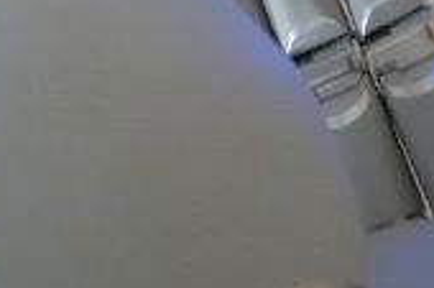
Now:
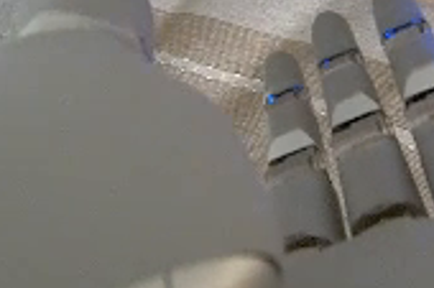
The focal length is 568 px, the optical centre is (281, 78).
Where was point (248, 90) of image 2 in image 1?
out of view
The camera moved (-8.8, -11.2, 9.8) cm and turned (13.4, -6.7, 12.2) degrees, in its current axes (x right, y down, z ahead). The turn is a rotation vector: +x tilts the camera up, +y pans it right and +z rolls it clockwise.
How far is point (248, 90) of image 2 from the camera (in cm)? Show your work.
In image 1: out of view, so can't triangulate
Depth by eye: about 57.8 cm
